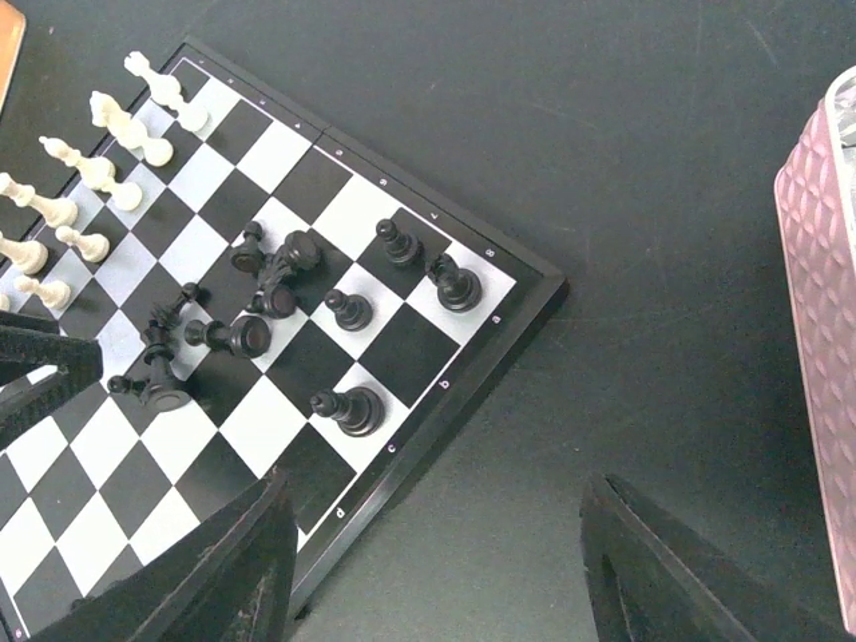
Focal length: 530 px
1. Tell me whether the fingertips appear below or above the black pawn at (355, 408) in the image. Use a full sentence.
In the image, the fingertips are below the black pawn at (355, 408).
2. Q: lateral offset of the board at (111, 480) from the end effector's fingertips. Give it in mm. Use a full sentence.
The TCP must translate sideways to align with the board at (111, 480), by 148 millimeters left.
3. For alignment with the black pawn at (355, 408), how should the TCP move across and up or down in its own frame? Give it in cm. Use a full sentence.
In gripper coordinates, pointing the fingers straight at the black pawn at (355, 408) calls for a shift of 3.0 centimeters left and 4.4 centimeters down.
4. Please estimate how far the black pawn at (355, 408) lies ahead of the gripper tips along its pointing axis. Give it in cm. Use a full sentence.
Measured along the approach axis, the fingertips are short of the black pawn at (355, 408) by 9.2 centimeters.
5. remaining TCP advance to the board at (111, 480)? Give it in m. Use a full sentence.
The along-axis distance from the fingertips to the board at (111, 480) works out to 0.109 meters.
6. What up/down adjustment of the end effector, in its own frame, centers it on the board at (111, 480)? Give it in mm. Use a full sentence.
In the end effector's frame, the vertical correction needed to align with the board at (111, 480) is 98 millimeters down.
